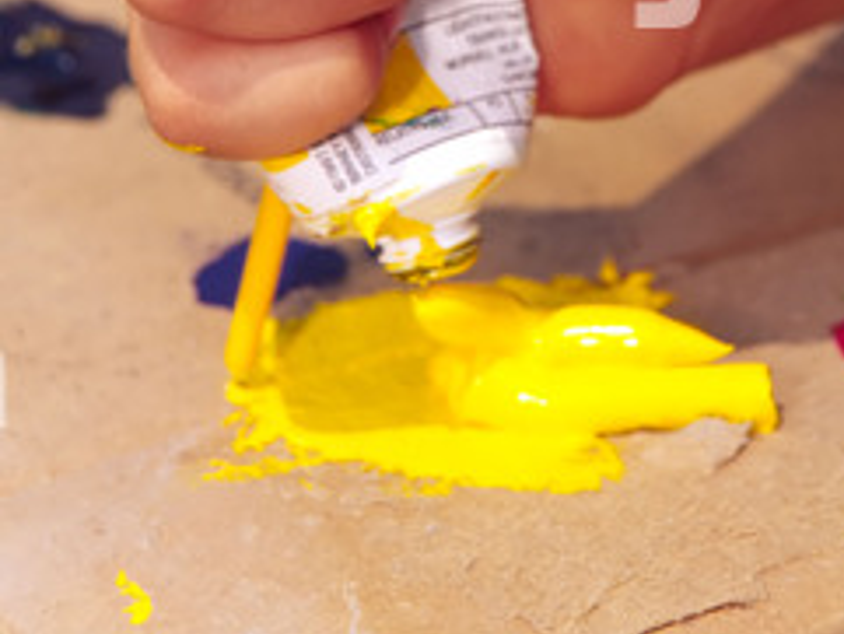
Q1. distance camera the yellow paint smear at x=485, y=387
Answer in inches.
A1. 15.7 inches.

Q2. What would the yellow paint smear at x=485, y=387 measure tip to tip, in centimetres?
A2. 5.9 centimetres.

